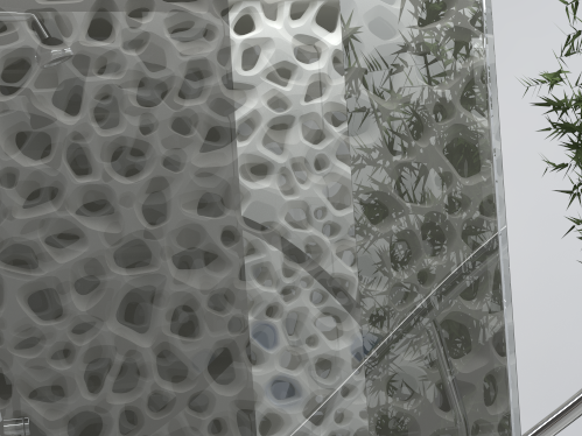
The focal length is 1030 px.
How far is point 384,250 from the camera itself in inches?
68.4

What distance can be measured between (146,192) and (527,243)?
8177mm

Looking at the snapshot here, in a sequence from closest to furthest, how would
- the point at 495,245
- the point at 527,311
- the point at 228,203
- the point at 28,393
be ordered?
the point at 28,393, the point at 228,203, the point at 495,245, the point at 527,311

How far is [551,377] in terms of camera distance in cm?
943

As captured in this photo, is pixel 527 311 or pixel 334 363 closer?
pixel 334 363

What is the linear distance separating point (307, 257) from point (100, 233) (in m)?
0.34

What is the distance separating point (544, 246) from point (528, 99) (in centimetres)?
136

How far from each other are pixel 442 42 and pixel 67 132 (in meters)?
0.65

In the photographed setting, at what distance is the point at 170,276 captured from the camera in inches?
64.6

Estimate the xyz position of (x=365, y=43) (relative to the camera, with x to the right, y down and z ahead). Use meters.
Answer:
(0.13, -0.29, 1.75)

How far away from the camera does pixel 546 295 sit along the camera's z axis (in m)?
9.47

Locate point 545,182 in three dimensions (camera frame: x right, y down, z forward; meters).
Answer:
(2.35, -0.33, 9.55)

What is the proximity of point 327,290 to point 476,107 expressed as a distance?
417mm

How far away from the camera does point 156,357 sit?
5.34ft

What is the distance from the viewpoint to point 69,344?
1.60 meters

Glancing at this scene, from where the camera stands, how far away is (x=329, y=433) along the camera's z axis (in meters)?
1.69

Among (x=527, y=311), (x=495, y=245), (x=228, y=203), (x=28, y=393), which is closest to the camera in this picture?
(x=28, y=393)

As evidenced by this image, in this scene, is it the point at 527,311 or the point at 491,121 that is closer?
the point at 491,121

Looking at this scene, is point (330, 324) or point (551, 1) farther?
point (551, 1)

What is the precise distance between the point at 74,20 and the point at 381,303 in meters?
0.67

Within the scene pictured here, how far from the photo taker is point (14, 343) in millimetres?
1574

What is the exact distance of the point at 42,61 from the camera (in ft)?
5.30

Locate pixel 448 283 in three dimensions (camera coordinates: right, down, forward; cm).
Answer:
(27, 11, 176)
